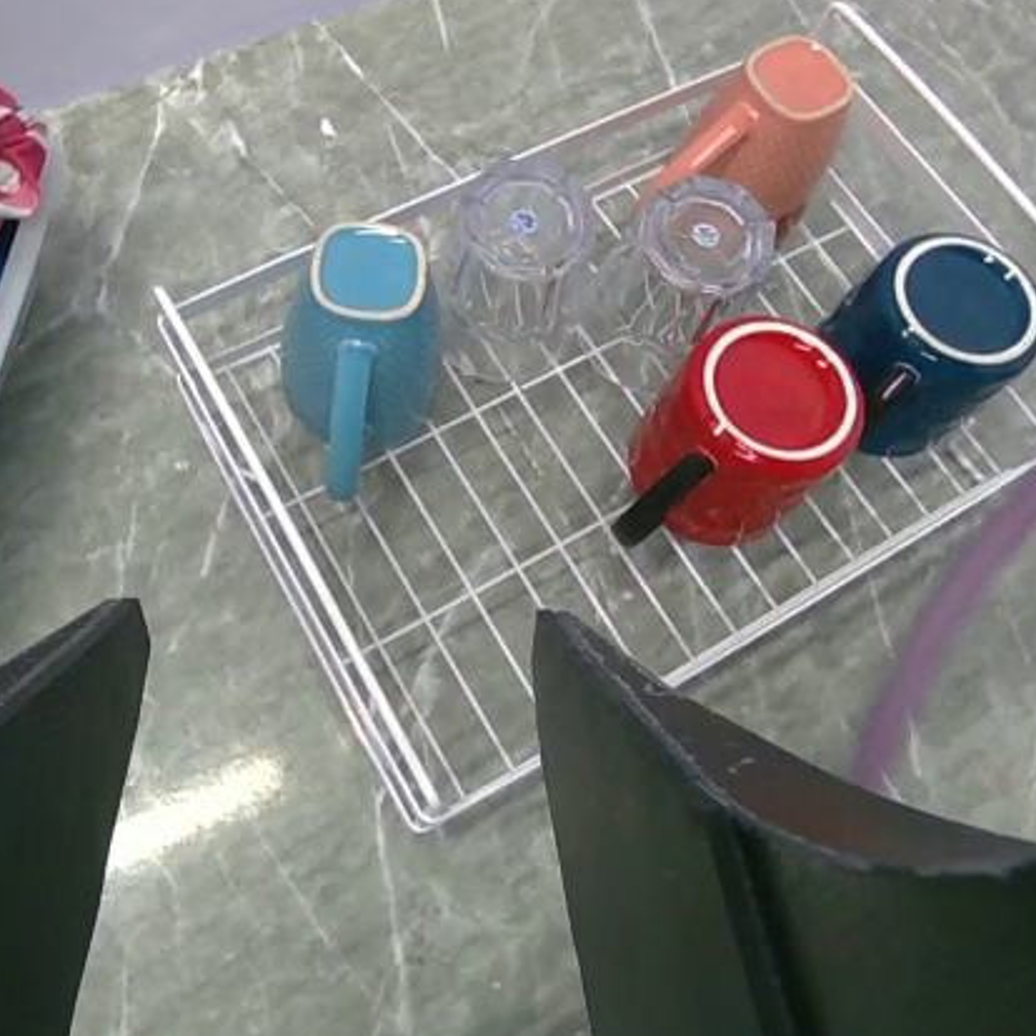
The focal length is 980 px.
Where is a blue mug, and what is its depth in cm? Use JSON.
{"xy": [361, 344], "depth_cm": 42.5}
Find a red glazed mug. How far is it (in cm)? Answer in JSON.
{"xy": [756, 419], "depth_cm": 42.9}
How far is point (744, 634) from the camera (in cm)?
49.1
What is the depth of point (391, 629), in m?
0.522
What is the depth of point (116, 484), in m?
0.544
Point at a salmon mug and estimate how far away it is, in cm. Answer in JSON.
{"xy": [771, 123], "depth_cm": 47.5}
